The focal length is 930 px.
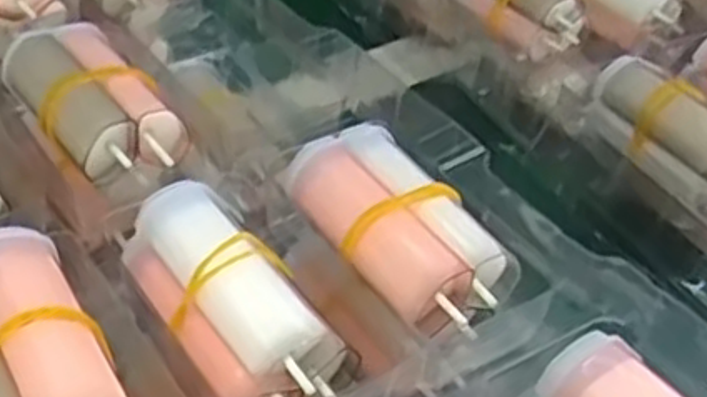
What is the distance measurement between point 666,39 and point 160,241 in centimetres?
29.0

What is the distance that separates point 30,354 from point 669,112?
268mm

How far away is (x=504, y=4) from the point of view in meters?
0.44

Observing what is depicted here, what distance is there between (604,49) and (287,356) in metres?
0.28

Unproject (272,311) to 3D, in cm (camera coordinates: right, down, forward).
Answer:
(-2.0, 2.7, 22.4)

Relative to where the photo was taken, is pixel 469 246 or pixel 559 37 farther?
pixel 559 37

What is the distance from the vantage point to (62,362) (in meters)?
0.20

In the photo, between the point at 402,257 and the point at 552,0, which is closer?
the point at 402,257

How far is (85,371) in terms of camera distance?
0.20 m

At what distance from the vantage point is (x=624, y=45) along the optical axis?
44.3 centimetres

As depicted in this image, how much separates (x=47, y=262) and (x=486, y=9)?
27.8 centimetres

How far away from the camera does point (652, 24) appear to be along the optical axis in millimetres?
443

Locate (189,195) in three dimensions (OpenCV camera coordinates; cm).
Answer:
(-4.4, -0.1, 24.5)

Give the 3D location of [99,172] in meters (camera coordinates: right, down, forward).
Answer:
(-0.076, -0.008, 0.274)

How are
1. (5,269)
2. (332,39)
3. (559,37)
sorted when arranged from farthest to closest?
1. (559,37)
2. (332,39)
3. (5,269)

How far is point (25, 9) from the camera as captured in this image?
1.110ft

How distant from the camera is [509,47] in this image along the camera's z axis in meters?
0.44

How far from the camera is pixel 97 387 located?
7.92 inches

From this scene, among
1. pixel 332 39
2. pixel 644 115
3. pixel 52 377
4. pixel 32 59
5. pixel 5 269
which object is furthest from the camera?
pixel 644 115

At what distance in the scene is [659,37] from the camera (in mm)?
444

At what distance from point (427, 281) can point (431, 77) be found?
26.6 cm

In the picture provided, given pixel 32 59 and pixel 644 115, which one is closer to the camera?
pixel 32 59

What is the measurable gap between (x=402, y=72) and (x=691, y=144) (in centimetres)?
17.9
